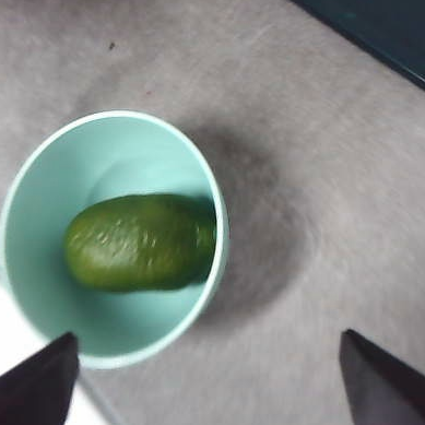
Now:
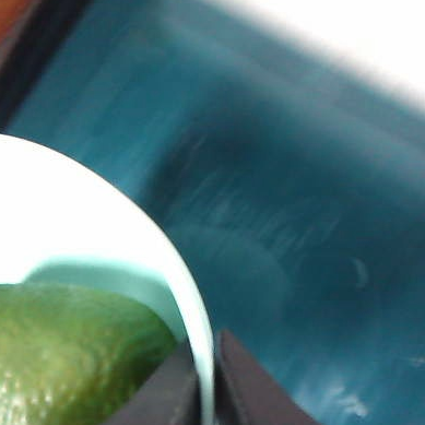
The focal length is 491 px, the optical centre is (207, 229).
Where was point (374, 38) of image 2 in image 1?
out of view
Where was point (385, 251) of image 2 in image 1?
out of view
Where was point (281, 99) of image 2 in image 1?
out of view
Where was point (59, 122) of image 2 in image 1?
out of view
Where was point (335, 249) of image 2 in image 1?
out of view
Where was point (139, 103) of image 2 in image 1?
out of view
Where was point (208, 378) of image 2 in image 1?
moved
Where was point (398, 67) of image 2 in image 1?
out of view
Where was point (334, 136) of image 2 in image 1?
out of view
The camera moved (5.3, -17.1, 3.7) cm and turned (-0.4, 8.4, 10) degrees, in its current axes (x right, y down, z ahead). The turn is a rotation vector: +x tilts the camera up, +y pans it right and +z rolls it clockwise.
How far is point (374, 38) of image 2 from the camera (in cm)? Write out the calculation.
Same point in image 1: out of view, so can't triangulate
Depth by eye ≈ 21.6 cm
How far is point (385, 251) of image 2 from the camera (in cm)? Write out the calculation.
Same point in image 1: out of view, so can't triangulate
Depth by eye ≈ 20.6 cm
